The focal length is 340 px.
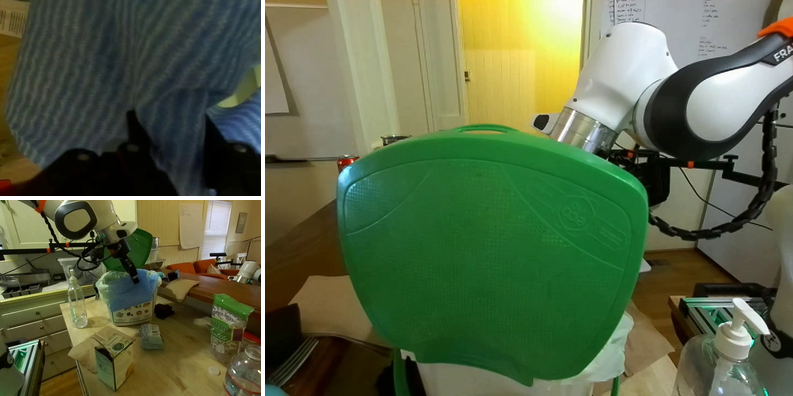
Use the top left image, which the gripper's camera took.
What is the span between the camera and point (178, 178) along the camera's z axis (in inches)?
5.54

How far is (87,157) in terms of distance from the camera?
0.118m

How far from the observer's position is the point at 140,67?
0.482 ft

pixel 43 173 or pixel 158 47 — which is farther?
pixel 158 47

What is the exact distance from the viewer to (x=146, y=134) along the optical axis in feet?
0.472

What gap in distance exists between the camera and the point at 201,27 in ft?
0.437

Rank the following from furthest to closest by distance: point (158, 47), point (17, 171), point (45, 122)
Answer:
point (17, 171)
point (45, 122)
point (158, 47)

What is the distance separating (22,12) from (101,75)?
0.157m

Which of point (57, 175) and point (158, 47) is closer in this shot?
point (57, 175)

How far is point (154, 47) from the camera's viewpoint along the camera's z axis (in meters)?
0.141

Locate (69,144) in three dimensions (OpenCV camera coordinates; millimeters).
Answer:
(-35, 27, 190)

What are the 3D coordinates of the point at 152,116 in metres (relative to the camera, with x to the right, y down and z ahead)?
(0.009, 0.008, 0.142)

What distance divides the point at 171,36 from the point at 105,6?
0.042 metres

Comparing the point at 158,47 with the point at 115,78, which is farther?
the point at 115,78

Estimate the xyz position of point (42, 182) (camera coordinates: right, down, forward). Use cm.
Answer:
(-2.8, 2.6, 10.4)

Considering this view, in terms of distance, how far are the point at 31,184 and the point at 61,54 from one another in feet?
0.295

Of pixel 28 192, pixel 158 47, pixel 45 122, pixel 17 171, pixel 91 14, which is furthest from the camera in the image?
pixel 17 171

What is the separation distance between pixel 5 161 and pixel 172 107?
17.11 inches

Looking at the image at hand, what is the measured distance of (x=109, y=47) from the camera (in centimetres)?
16.8

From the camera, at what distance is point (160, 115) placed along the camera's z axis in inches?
5.55

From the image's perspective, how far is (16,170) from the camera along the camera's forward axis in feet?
1.758

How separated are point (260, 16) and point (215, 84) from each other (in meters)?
0.032
